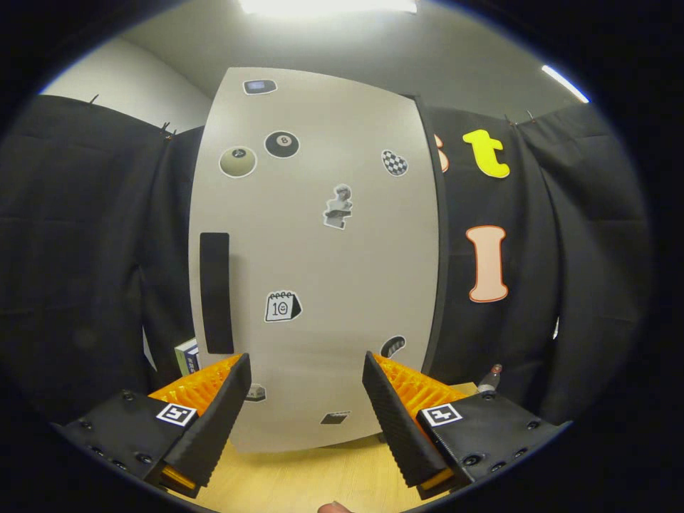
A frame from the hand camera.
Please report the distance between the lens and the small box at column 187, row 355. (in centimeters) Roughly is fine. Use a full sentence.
The camera sees the small box at column 187, row 355 at a depth of 46 cm.
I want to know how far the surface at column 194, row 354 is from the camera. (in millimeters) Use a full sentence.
The distance from the camera to the surface at column 194, row 354 is 454 mm.
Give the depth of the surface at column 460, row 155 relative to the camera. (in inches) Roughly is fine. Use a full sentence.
The surface at column 460, row 155 sits 30 in from the camera.
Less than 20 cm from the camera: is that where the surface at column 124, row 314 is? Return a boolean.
false
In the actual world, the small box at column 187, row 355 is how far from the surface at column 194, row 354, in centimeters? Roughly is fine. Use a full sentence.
As the crow flies, the small box at column 187, row 355 to the surface at column 194, row 354 is 3 cm.
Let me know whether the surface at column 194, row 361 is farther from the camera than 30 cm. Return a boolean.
true
